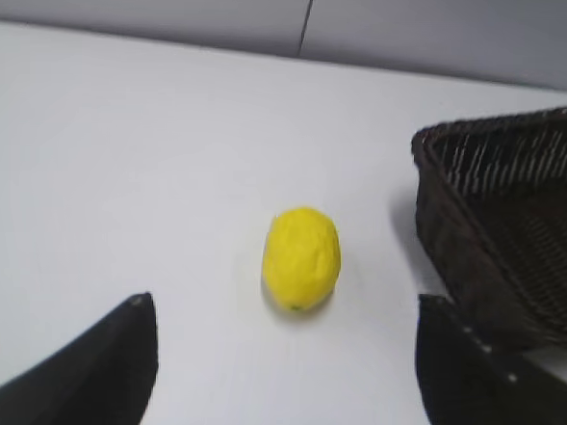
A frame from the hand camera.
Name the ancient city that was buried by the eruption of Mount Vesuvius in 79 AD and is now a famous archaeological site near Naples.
The city was Pompeii.

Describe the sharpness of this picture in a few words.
Soft and somewhat blurry.

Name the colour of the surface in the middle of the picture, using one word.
White

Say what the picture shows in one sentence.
A rounded yellow object, possibly a toy lemon, sits on a white surface near a dark open container, with two dark gripper fingers at the bottom edge.

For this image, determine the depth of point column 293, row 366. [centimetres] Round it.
31

